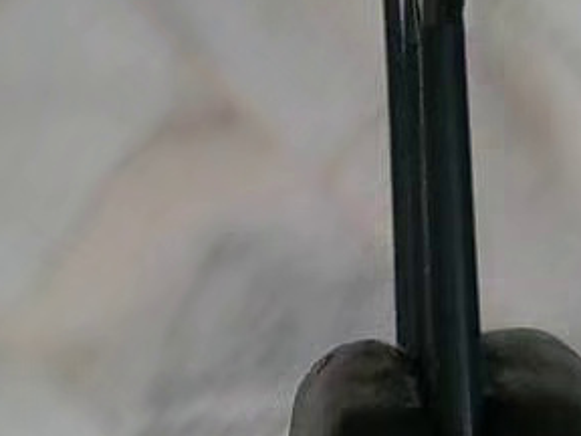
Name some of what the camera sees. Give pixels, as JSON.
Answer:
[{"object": "thin dark hanger", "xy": [422, 91]}]

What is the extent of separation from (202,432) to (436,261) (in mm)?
588

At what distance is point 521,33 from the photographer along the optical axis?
24.64 inches

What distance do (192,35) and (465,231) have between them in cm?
60.0

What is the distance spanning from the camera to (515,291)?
0.616m

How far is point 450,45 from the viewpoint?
0.087 metres

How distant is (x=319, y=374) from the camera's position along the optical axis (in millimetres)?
87

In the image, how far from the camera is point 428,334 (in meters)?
0.078

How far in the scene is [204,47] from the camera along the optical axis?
0.656 meters

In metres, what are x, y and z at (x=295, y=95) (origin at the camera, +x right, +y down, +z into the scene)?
(0.005, -0.092, 0.645)

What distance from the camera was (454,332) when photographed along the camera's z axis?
76mm

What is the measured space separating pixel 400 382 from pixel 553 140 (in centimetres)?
57.8

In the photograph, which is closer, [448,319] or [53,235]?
[448,319]

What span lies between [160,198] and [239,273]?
83mm

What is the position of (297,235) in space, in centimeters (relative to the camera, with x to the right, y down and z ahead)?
(0.6, 1.4, 64.0)

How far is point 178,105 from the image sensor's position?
0.655 metres

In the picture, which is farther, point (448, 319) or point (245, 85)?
point (245, 85)
